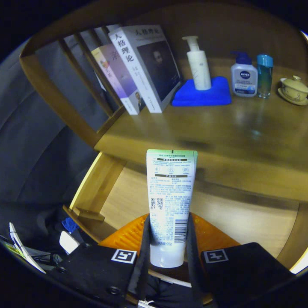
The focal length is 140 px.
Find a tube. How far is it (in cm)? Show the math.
Location: (168, 205)
Edge pixels: (148, 208), (189, 209)
Apparent size = sqrt((189 - 148)**2 + (209 - 208)**2) = 41 px
Real size ~ 3.4 cm
Distance = focal length * real size / apparent size = 140 * 3.4 / 41 = 11.6 cm
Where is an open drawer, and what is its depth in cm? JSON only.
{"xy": [226, 209], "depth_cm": 26.8}
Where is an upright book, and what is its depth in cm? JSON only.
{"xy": [147, 64], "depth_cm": 21.4}
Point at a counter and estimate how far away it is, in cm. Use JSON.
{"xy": [237, 132], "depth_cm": 22.7}
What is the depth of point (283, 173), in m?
0.160
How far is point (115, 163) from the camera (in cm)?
36.3
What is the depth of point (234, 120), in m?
0.246
